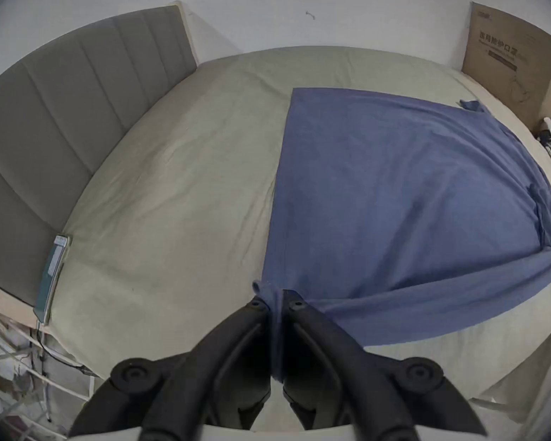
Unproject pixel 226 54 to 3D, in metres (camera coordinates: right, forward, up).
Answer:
(-0.246, 0.758, 0.824)

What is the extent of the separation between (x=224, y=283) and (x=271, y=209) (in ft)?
0.295

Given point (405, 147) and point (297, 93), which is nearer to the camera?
point (405, 147)

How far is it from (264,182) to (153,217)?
14.9 centimetres

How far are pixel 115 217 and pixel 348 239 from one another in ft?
1.031

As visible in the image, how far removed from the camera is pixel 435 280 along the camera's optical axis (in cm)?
15.0

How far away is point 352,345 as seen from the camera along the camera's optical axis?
0.200 feet

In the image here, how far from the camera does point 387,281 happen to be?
15.8 cm

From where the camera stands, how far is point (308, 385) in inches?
2.64

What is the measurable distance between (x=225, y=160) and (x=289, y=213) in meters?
0.130

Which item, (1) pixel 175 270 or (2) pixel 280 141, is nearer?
(1) pixel 175 270

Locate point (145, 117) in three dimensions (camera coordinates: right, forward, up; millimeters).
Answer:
(-373, 447, 289)

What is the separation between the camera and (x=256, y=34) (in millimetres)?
678

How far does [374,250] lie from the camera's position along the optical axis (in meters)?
0.175

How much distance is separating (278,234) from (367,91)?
37.0cm

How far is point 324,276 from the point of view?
6.70 inches

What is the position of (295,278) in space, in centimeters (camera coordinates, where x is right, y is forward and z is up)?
(1.8, 17.1, -5.1)

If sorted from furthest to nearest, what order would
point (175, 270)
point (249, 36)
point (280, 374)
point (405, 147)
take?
point (249, 36) → point (405, 147) → point (175, 270) → point (280, 374)

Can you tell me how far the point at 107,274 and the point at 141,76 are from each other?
60.3 cm

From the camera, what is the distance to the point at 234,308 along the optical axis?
0.160 m

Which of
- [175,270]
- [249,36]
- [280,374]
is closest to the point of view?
[280,374]

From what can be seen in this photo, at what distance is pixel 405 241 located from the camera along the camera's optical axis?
174 millimetres

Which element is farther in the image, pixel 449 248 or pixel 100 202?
pixel 100 202
